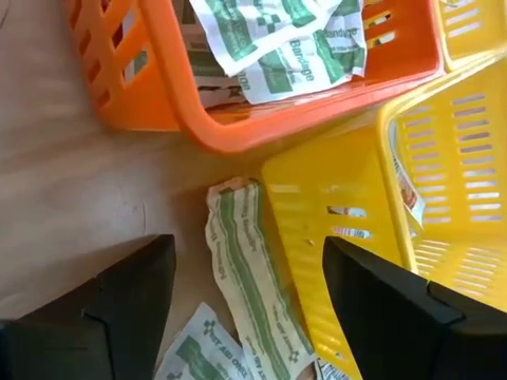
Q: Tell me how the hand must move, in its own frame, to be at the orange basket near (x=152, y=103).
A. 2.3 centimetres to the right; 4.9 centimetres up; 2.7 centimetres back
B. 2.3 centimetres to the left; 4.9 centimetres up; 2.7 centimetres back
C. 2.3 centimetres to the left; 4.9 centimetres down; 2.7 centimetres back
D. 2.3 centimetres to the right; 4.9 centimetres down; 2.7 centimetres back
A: B.
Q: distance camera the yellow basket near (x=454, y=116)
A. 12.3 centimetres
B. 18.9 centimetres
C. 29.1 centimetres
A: B.
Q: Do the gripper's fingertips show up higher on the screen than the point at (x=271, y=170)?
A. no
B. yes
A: A.
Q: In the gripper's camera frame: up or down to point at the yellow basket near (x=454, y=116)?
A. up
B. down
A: A.
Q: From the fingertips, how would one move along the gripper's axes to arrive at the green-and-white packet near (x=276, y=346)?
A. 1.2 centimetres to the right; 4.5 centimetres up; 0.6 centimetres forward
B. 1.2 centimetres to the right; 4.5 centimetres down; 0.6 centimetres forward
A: B.
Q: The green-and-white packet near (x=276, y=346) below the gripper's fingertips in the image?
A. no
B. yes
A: B.
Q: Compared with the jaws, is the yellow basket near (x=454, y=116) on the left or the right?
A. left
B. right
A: B.
